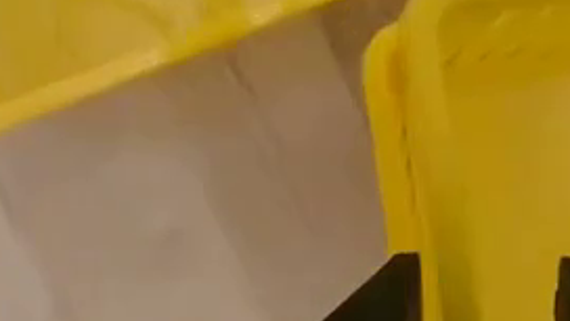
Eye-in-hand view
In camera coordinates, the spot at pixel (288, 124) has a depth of 18.9 centimeters.
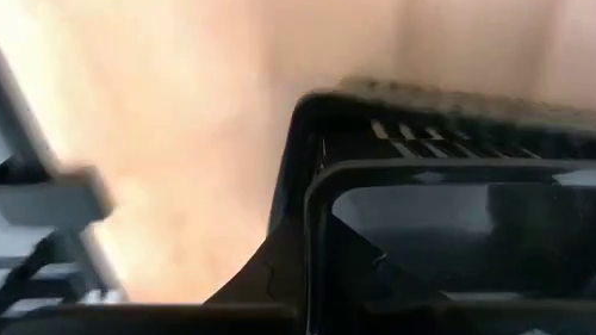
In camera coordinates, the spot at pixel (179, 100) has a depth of 15.7 centimeters.
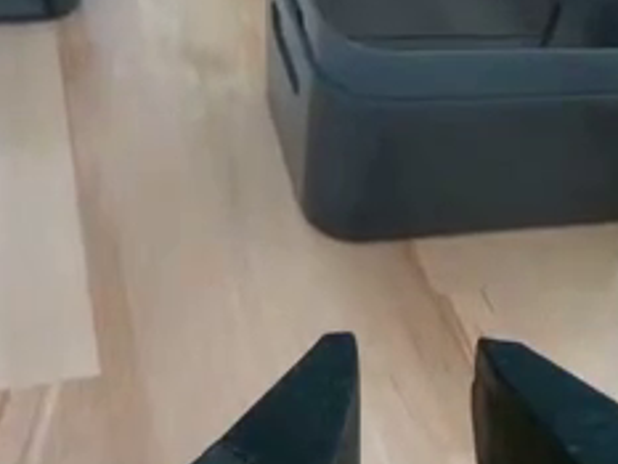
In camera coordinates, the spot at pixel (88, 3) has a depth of 48.1 centimeters.
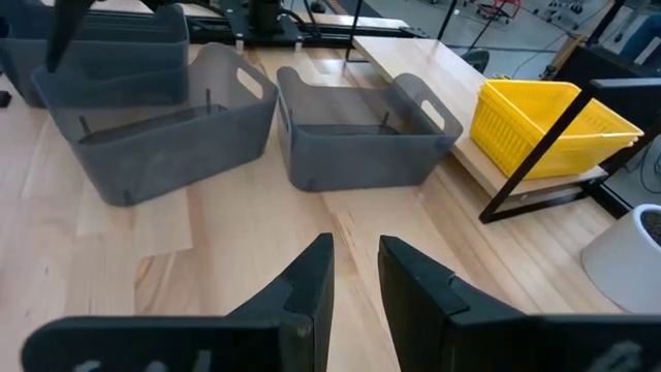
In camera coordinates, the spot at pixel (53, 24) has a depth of 23.6 centimeters.
